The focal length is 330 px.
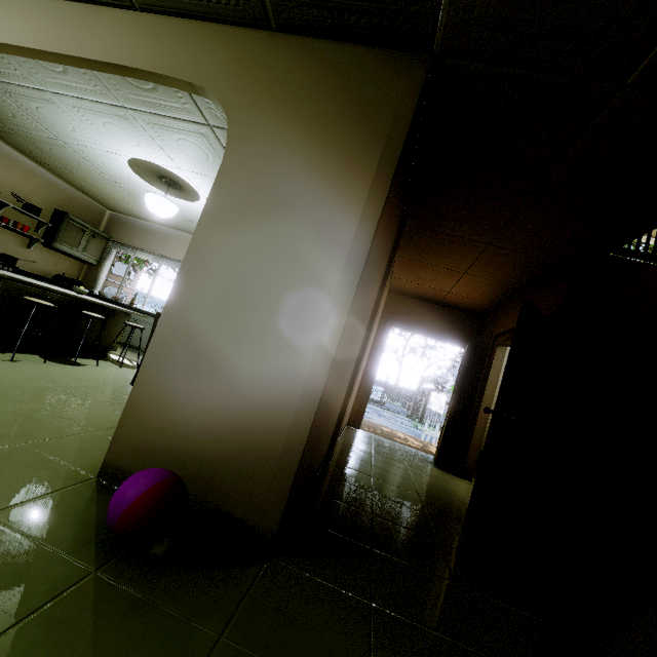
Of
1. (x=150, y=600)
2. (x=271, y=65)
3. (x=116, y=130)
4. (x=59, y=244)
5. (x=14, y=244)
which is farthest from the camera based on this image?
(x=59, y=244)

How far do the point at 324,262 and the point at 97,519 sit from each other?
5.16 feet

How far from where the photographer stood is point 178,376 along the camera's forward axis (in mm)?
1770

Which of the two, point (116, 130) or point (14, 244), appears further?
point (14, 244)

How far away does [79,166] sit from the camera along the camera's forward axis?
5.52m

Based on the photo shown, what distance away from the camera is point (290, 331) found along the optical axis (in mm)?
1729

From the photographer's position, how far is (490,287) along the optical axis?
4.87 meters

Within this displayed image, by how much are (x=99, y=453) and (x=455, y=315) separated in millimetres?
5965

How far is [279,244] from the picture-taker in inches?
71.5

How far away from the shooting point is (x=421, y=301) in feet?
21.5

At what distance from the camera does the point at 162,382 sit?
69.9 inches

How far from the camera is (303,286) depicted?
176 centimetres

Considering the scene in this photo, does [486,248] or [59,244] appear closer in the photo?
[486,248]

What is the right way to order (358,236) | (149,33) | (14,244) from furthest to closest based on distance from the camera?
(14,244), (149,33), (358,236)

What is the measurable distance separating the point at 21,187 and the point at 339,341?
766cm

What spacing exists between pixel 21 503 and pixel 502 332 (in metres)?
5.41

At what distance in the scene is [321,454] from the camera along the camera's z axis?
2.78m

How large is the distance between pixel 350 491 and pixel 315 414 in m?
1.50

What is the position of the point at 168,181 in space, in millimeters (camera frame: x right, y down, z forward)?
(-2356, -2174, 4848)

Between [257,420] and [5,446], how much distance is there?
136 centimetres

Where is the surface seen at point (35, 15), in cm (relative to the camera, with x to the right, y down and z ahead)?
(-210, -224, 235)

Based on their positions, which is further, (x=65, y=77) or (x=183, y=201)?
(x=183, y=201)

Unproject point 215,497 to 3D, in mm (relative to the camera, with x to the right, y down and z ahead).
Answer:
(-567, 843, 1641)
